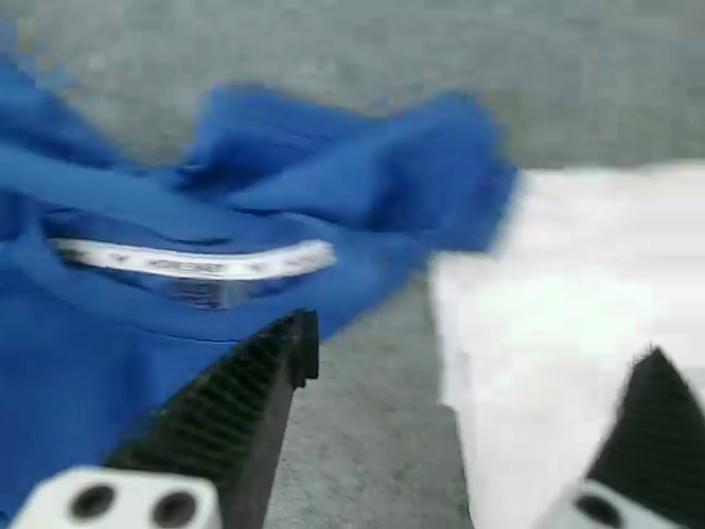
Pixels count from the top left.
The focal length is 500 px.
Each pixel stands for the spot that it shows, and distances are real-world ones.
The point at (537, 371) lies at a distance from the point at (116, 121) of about 18.2 centimetres.
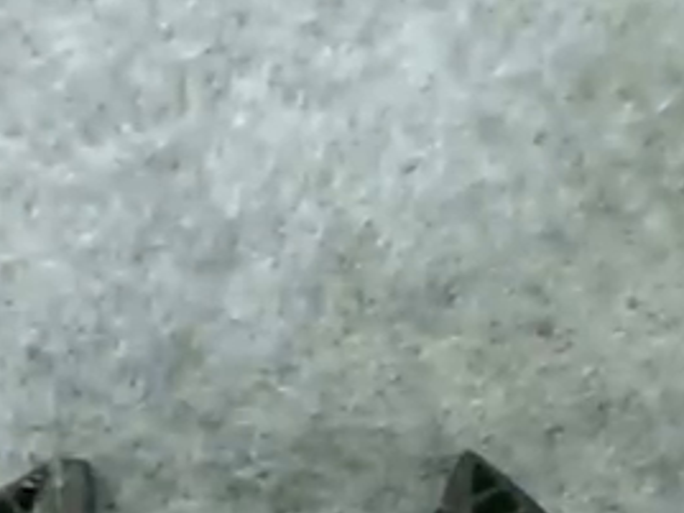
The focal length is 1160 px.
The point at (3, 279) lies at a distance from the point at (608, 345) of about 6.4 centimetres.
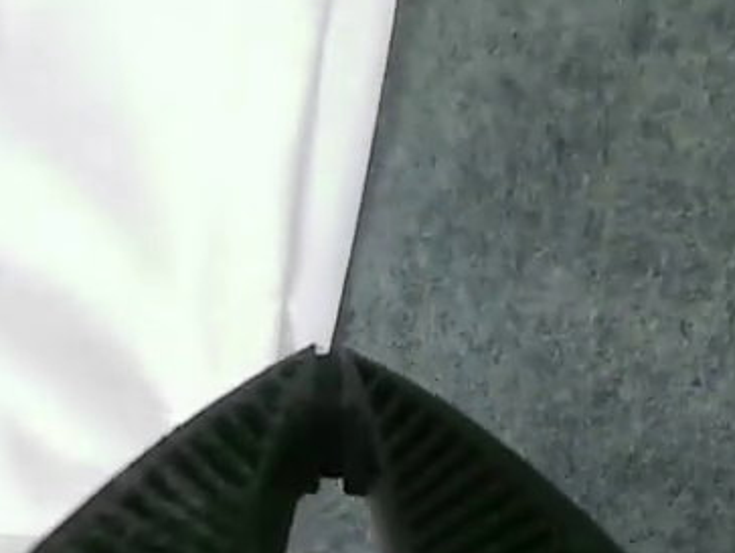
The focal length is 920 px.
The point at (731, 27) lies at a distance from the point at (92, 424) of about 13.3 centimetres.
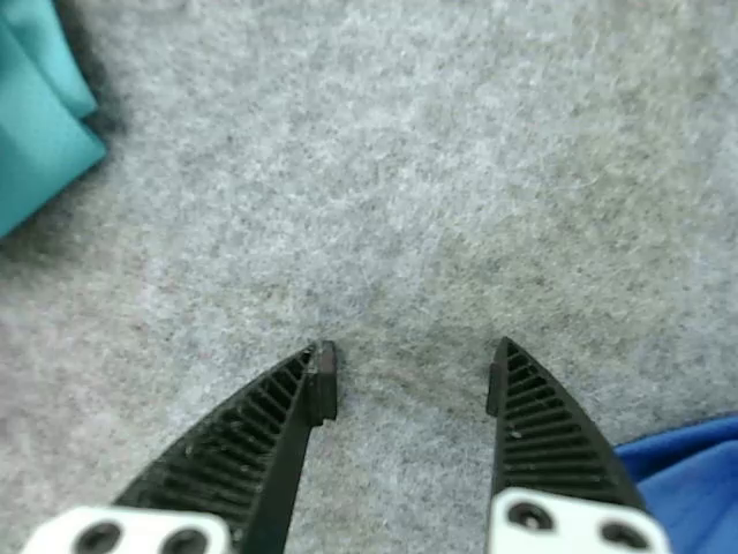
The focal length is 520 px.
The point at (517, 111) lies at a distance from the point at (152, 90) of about 7.7 centimetres.
